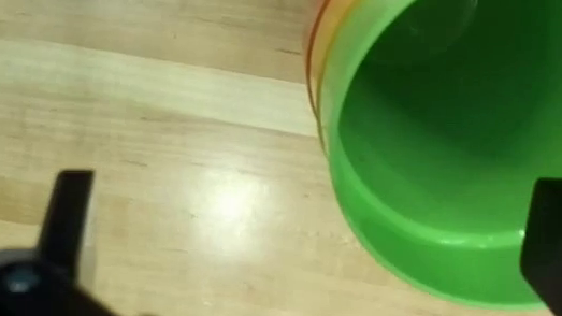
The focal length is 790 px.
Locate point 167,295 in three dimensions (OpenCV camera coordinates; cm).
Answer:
(-6.4, 7.7, 44.0)

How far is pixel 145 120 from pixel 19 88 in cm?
6.6

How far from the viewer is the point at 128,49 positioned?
0.382 m

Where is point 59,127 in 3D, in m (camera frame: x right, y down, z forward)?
(-0.114, -0.016, 0.396)

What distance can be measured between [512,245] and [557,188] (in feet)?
0.210

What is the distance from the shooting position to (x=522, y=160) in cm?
24.7

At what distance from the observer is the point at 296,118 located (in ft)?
1.316

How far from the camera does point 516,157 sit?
0.250 metres

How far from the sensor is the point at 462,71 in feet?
1.040

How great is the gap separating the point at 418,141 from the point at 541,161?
0.043 metres

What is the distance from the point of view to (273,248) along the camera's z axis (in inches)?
16.99

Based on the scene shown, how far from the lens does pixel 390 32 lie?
345 millimetres

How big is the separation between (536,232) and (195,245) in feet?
0.923

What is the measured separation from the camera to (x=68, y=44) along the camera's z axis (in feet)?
1.243

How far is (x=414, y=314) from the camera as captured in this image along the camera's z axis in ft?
1.482

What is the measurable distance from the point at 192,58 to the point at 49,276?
0.916 feet

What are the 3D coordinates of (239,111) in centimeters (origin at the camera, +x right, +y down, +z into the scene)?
(-2.2, -2.4, 39.8)

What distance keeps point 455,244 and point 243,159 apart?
7.89 inches
